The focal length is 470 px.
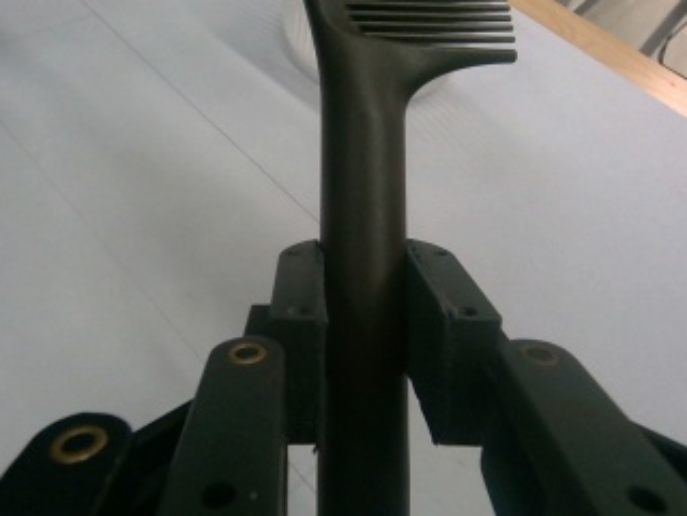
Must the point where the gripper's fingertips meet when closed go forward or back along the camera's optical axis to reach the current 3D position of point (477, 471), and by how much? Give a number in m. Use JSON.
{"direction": "forward", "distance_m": 0.087}

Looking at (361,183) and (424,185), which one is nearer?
(361,183)

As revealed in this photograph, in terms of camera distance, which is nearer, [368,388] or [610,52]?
[368,388]

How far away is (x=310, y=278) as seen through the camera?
80mm

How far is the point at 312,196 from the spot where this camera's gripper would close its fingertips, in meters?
0.154

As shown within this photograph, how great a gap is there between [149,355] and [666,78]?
1.608 ft

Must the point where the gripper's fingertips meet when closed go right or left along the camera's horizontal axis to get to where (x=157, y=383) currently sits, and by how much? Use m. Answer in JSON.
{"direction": "left", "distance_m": 0.080}

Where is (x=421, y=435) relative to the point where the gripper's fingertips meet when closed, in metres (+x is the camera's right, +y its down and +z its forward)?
(0.031, 0.070, 0.091)

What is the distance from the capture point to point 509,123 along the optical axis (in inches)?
12.97

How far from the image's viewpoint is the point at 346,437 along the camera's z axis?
87 mm

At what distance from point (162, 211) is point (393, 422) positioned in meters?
0.186

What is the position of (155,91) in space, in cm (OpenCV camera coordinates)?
(-11.4, -10.1, 27.7)

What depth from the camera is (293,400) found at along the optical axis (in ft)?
0.236

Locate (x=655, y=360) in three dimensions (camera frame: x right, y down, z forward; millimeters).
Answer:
(161, 53, 249)

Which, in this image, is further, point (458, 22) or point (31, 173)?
point (31, 173)

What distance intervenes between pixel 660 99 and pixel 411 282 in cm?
44.3

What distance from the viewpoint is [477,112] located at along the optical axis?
328 millimetres

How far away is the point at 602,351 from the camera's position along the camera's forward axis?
24.5 cm

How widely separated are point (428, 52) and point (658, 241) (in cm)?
27.4

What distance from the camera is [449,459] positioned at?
0.657ft

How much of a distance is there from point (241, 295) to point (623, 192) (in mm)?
258

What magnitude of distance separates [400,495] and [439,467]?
12.0 cm

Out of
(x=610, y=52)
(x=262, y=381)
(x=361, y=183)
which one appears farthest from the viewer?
(x=610, y=52)

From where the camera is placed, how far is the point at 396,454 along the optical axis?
3.50 inches

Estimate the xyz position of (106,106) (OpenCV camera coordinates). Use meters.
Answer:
(-0.138, -0.088, 0.263)

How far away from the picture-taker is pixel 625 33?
162.8cm

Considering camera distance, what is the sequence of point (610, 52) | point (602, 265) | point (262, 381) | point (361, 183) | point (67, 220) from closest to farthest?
point (262, 381) < point (361, 183) < point (67, 220) < point (602, 265) < point (610, 52)
